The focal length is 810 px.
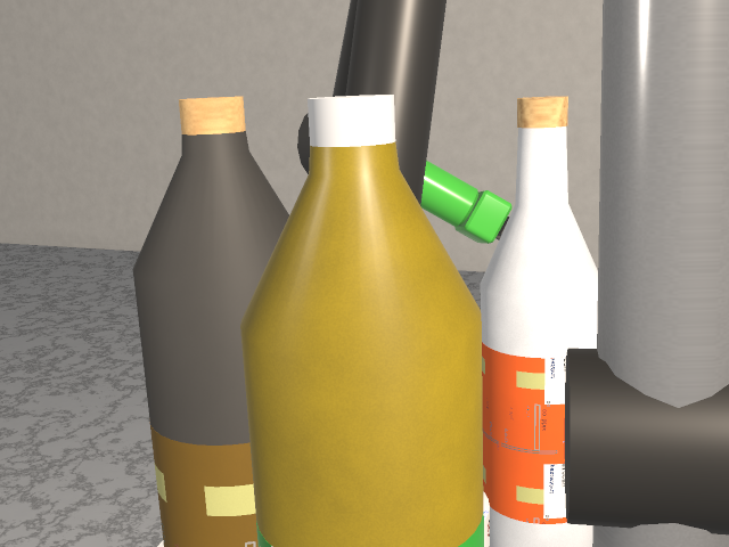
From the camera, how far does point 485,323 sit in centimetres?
51.0

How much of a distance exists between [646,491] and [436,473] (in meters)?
0.09

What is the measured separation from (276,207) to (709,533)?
0.23m

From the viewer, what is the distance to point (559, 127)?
480 mm

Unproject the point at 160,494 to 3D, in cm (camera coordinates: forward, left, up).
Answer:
(40.7, 10.2, -11.0)

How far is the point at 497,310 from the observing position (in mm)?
496

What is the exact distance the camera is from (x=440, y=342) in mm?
265

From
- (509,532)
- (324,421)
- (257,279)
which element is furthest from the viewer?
(509,532)

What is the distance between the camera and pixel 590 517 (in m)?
0.32

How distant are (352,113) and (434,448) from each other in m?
0.11

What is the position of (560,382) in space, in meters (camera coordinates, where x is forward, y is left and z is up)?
(0.489, -0.118, -0.065)

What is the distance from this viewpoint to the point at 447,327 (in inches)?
10.59

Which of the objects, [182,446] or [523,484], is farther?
[523,484]

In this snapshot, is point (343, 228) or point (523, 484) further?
point (523, 484)

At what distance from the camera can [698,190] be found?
290 millimetres

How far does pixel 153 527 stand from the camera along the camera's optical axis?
1887 millimetres

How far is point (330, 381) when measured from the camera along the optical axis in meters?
0.26

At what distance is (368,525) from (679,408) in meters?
0.12

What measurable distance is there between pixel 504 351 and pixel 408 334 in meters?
0.25

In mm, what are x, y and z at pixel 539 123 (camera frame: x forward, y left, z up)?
(477, -102, 88)

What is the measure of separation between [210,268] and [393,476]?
13.9cm

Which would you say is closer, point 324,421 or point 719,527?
point 324,421

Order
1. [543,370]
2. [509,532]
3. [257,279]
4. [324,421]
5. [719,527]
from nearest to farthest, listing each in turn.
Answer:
[324,421], [719,527], [257,279], [543,370], [509,532]
